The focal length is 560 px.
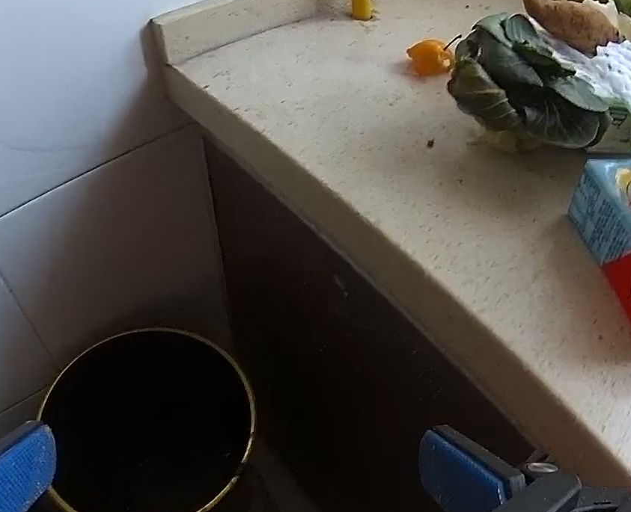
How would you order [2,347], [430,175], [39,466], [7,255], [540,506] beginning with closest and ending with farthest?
[540,506], [39,466], [430,175], [7,255], [2,347]

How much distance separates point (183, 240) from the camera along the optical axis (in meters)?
0.59

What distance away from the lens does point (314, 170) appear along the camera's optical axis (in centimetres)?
34.1

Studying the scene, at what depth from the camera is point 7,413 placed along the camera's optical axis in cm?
56.5

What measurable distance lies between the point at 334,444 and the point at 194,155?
358 millimetres

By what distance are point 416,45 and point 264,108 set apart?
13.7cm

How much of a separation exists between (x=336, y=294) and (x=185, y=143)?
21.0cm

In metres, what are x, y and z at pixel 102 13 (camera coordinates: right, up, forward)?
(-0.158, 0.192, 0.385)

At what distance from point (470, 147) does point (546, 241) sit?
0.09 meters

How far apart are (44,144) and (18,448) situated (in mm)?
373

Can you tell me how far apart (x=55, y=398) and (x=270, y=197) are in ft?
1.05

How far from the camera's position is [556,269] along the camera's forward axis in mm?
291

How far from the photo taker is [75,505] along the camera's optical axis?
502mm

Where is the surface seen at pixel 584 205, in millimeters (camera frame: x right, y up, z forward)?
(157, 31, 299)

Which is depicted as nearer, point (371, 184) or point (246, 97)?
point (371, 184)

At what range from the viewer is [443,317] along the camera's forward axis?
0.29 metres

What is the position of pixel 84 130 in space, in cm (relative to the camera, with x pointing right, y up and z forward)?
(-19.1, 10.9, 43.8)

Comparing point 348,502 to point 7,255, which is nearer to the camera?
point 7,255

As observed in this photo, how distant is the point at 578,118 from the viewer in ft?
1.01

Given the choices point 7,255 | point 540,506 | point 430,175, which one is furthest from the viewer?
point 7,255

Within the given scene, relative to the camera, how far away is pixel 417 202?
0.32m

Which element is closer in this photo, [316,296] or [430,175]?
[430,175]

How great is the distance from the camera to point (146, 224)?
0.54 metres
